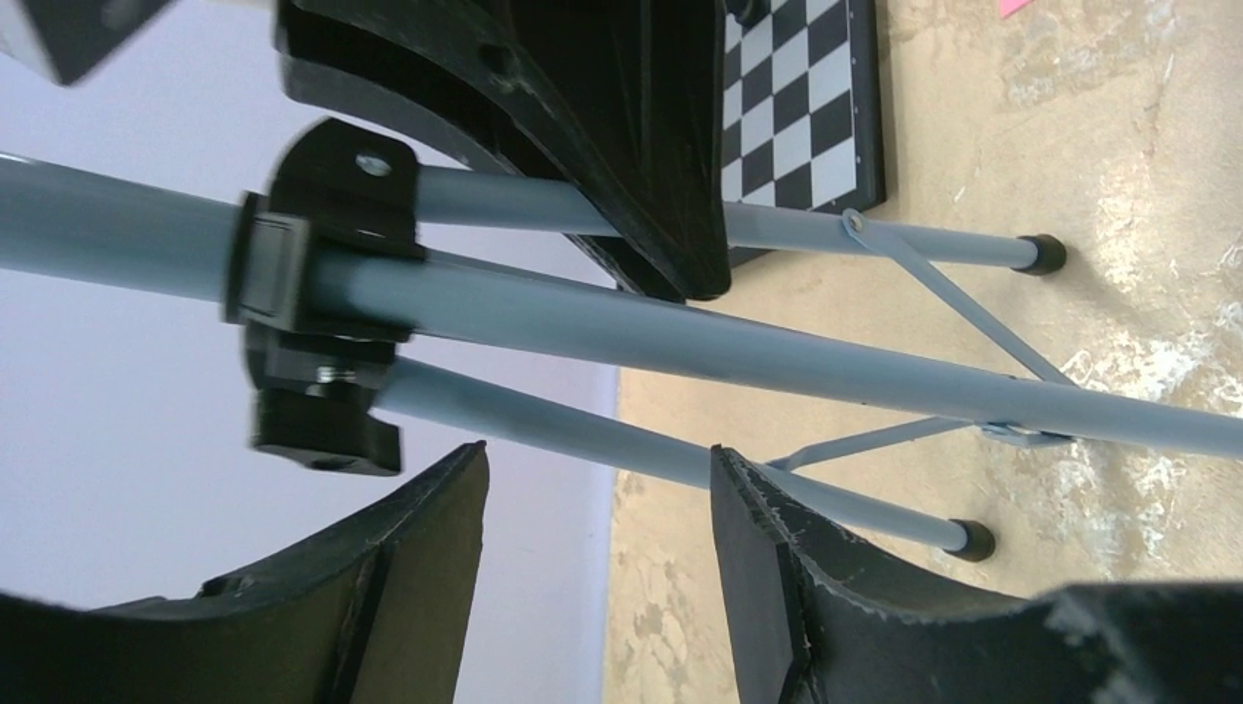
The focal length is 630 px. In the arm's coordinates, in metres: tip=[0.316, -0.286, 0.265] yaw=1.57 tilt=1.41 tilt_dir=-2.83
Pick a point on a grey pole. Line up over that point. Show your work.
Grey pole: at (477, 198)
Where the gripper would land: (597, 460)
Gap right in the image ≈ 0.005 m, after correcting for the viewing angle (in raw pixels, the point is left of the landing spot)
Gap up in the image ≈ 0.057 m
Image right, in the arm's axes = (cos(yaw), sin(yaw)) = (cos(1.57), sin(1.57)) = (0.001, 1.000)
Image up, in the arm's axes = (-sin(yaw), cos(yaw)) = (-1.000, 0.001)
Move = gap right × image right + gap up × image up = 0.005 × (0.001, 1.000) + 0.057 × (-1.000, 0.001) = (-0.057, 0.005) m
Goal = tip + move = (0.316, -0.286) + (-0.057, 0.005) = (0.259, -0.281) m
Distance to move = √((-0.057)² + 0.005²) = 0.057 m
Already lined up (within 0.02 m)? 0.057 ≥ 0.02, so no
